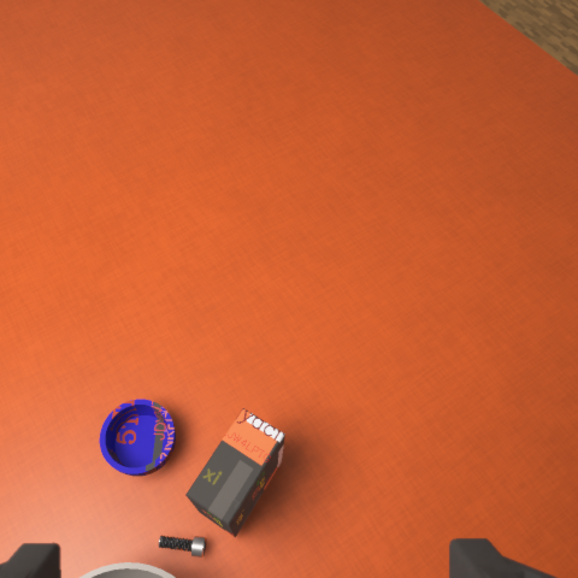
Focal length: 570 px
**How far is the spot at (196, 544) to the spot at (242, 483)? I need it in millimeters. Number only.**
79

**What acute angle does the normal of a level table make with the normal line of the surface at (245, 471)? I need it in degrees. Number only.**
0

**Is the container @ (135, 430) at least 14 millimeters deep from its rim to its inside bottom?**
Yes.

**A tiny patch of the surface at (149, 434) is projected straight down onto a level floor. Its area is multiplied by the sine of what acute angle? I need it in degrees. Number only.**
90

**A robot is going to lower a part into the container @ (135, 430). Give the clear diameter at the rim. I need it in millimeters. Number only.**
43

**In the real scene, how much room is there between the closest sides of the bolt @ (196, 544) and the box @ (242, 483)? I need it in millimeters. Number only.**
10

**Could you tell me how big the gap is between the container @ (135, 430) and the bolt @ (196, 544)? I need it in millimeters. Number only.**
40

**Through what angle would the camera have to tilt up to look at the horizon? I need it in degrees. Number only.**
62

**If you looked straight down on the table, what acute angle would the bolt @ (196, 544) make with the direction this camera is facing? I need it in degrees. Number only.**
88

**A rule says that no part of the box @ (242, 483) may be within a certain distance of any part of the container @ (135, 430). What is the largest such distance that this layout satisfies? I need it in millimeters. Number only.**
36

